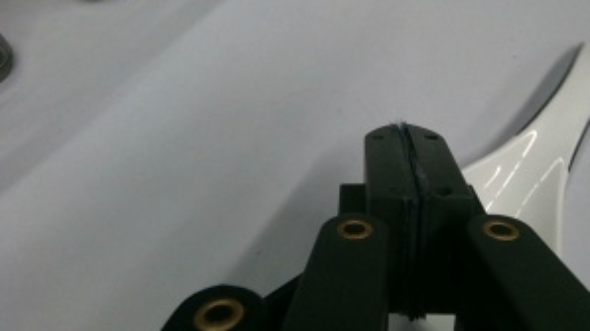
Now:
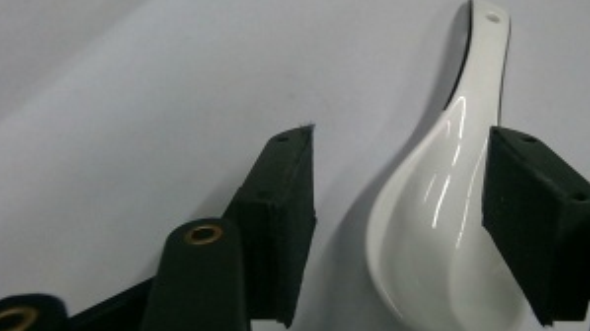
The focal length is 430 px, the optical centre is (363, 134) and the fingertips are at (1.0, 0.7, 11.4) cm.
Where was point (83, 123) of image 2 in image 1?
[146, 138]
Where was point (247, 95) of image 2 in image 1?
[297, 110]
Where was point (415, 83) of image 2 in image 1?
[461, 98]
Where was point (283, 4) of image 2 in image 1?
[329, 20]
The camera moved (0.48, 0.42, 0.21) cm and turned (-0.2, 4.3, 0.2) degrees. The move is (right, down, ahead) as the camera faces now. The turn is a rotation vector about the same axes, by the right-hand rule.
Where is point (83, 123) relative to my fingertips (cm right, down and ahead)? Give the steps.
Match in image 1: (146, 138)
Lens distortion: small
Without the rotation = (146, 138) rotated by (0.2, -4.3, -0.2) degrees = (104, 137)
Disparity in x = 104 − 83 = 21 px
Pixels from centre = 104 − 363 = -259 px
Depth = (focal length × move right − pixels from centre × move ahead) ÷ disparity = (430 × 0.48 − (-259) × 0.21) ÷ 21 = (206.4 − (-54.39)) ÷ 21 = 260.79 ÷ 21 = 12.4 cm
Right of the camera = (x − centre x) × depth ÷ focal length = (83 − 363) × 12.4 ÷ 430 = -8.1 cm
Down from the camera = (y − centre y) × depth ÷ focal length = (123 − 134) × 12.4 ÷ 430 = -0.3 cm
From the fingertips = (right, down, depth) − fingertips = (-8.1, -0.3, 12.4) − (1.0, 0.7, 11.4) = (-9.1, -1.0, 1.0) cm
If I closed now, would that point be between the fingertips? no
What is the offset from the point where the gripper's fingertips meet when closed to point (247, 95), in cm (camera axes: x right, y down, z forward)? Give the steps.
Match in image 1: (297, 110)
Lens distortion: small
Without the rotation = (297, 110) rotated by (0.2, -4.3, -0.2) degrees = (263, 108)
Disparity in x = 263 − 247 = 16 px
Pixels from centre = 263 − 363 = -100 px
Depth = (focal length × move right − pixels from centre × move ahead) ÷ disparity = (430 × 0.48 − (-100) × 0.21) ÷ 16 = (206.4 − (-21)) ÷ 16 = 227.4 ÷ 16 = 14.2 cm
Right of the camera = (x − centre x) × depth ÷ focal length = (247 − 363) × 14.2 ÷ 430 = -3.8 cm
Down from the camera = (y − centre y) × depth ÷ focal length = (95 − 134) × 14.2 ÷ 430 = -1.3 cm
From the fingertips = (right, down, depth) − fingertips = (-3.8, -1.3, 14.2) − (1.0, 0.7, 11.4) = (-4.8, -2.0, 2.8) cm
If I closed now, would that point be between the fingertips? no
